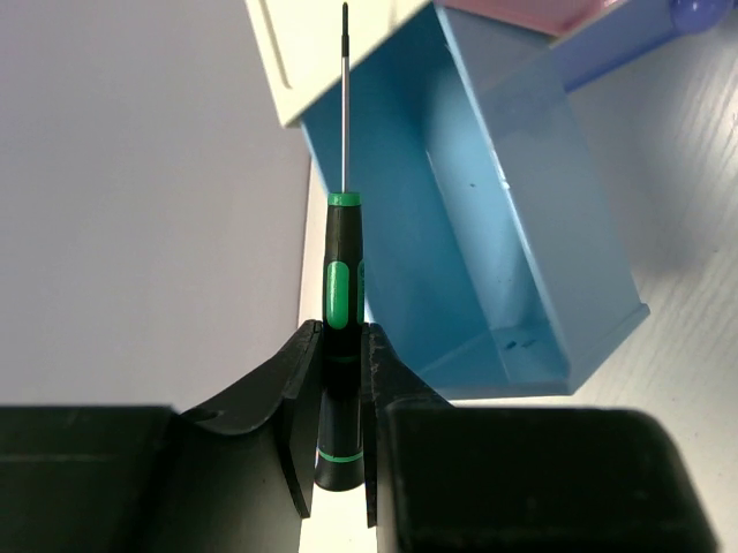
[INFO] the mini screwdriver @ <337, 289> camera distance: 0.136 meters
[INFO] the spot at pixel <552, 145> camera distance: 0.149 meters
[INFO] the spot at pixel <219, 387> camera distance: 0.483 meters
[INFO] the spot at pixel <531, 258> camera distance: 0.124 meters
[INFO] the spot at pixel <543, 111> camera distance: 0.151 meters
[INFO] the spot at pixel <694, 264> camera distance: 0.218 meters
